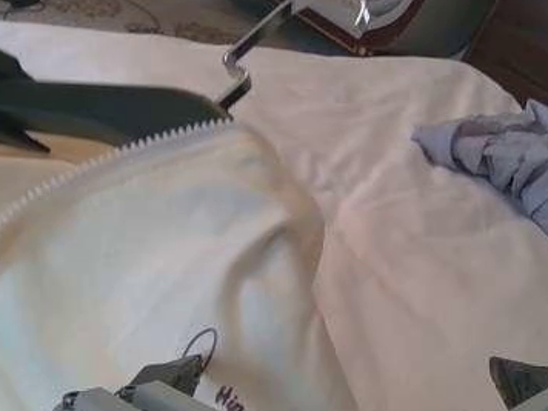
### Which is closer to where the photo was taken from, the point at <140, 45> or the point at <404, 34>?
point at <140, 45>

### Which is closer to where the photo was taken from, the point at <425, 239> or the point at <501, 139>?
point at <425, 239>

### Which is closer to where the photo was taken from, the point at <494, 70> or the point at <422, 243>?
point at <422, 243>

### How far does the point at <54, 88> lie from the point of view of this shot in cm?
31.0

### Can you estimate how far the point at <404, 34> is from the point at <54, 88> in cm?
282.1

